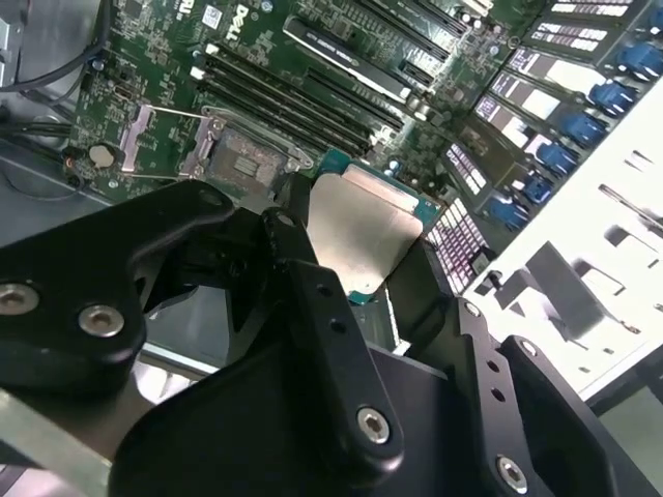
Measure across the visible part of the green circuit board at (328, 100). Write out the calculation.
Actual span ~ 32.6 cm
Edge pixels: (80, 100), (477, 100)
Span in pixels = 477 - 80 = 397 px
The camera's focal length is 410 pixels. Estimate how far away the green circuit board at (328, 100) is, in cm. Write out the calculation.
Distance = focal length * actual span / span in pixels = 410 * 32.6 / 397 = 33.7 cm
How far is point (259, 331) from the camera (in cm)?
9.3
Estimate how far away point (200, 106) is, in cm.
33.7
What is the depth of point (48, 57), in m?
0.33
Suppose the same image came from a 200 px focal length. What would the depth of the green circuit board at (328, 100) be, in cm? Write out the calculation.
Distance = focal length * actual span / span in pixels = 200 * 32.6 / 397 = 16.4 cm
